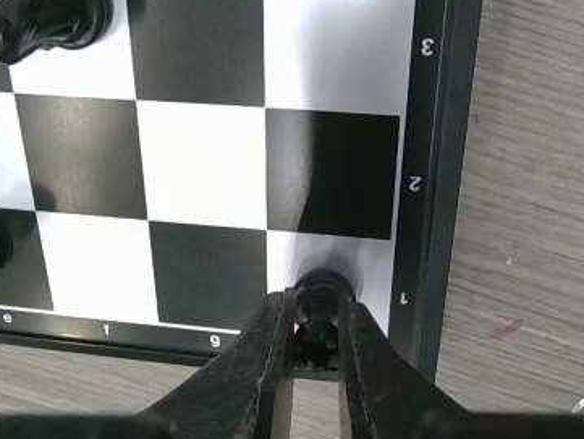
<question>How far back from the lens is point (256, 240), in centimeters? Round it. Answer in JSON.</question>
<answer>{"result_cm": 16}</answer>
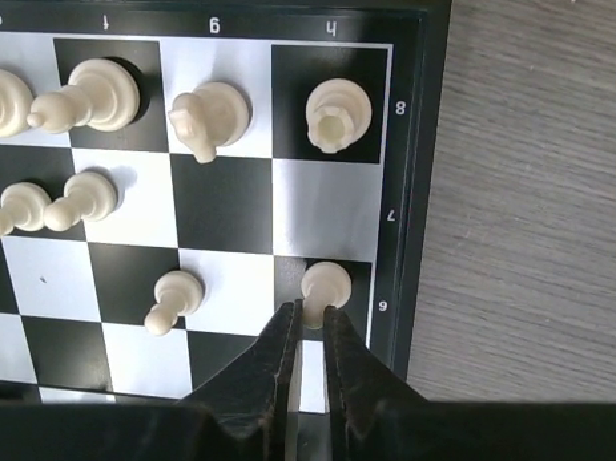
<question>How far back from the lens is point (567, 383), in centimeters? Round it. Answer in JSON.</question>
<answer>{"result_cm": 19}</answer>
